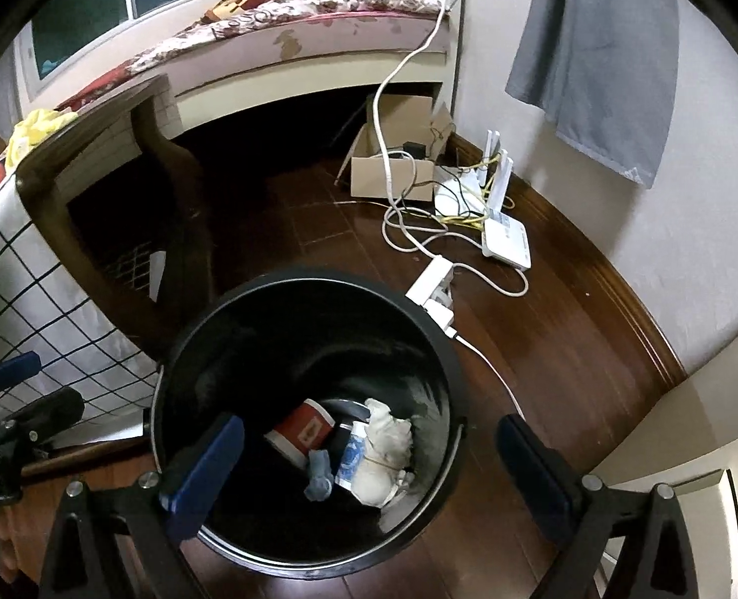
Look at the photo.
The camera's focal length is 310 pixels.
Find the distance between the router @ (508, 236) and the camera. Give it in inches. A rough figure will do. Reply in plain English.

Relative to the camera, the router @ (508, 236) sits at a depth of 23 in.

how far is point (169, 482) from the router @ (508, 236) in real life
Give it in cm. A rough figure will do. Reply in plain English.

Measured in 3D, the distance from the router @ (508, 236) to point (169, 482) is 66 cm.

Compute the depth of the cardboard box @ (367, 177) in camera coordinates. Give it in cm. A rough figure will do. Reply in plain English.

Seen from the camera, the cardboard box @ (367, 177) lies at a depth of 68 cm.

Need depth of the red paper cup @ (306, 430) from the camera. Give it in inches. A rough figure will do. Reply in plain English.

The distance from the camera to the red paper cup @ (306, 430) is 12 in.

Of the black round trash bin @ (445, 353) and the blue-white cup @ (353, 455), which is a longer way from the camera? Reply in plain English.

Of the black round trash bin @ (445, 353) and the blue-white cup @ (353, 455), the camera is farther from the blue-white cup.

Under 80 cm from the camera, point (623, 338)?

yes

